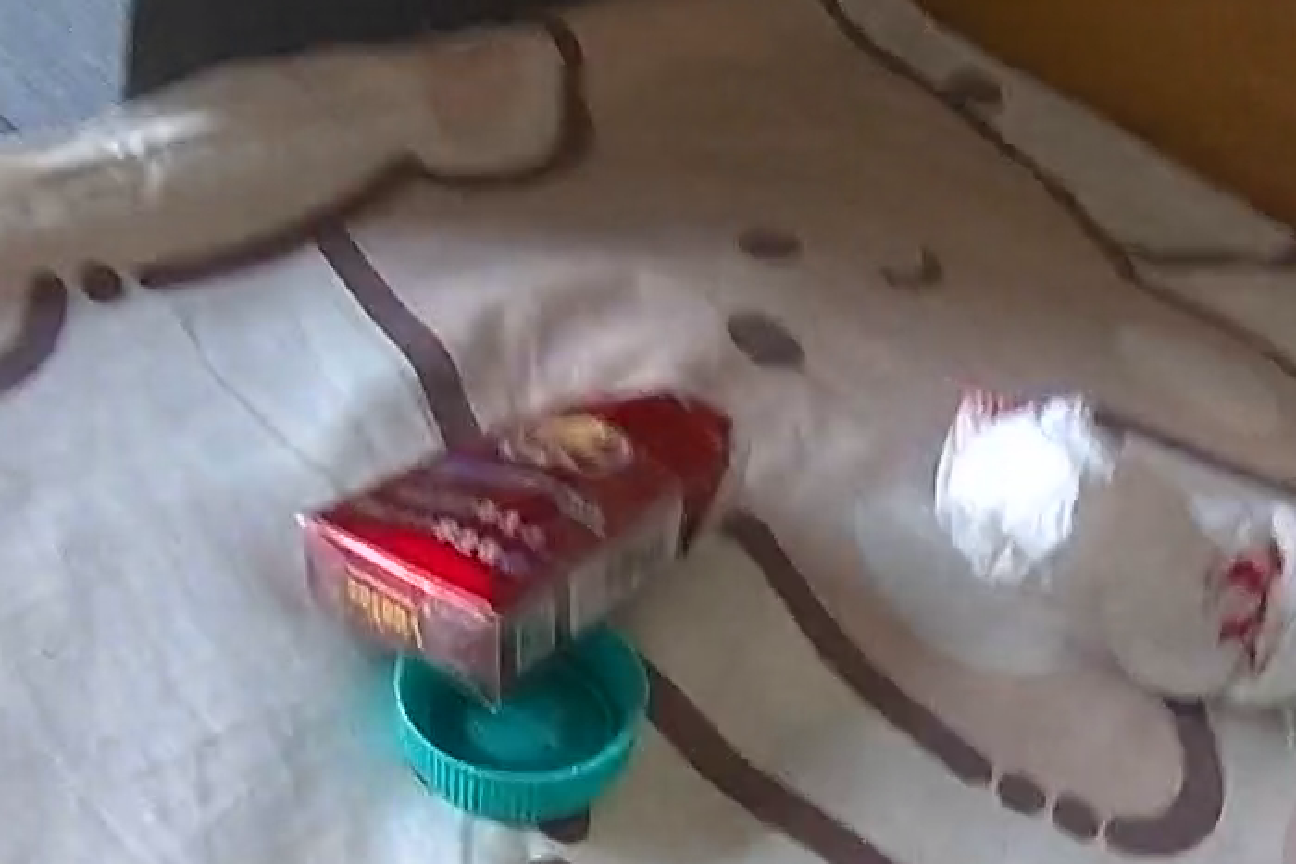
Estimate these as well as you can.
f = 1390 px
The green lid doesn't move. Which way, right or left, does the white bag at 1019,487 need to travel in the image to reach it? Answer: left
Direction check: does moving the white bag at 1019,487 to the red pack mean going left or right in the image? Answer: left
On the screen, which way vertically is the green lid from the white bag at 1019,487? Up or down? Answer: down
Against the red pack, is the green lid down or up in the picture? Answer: down
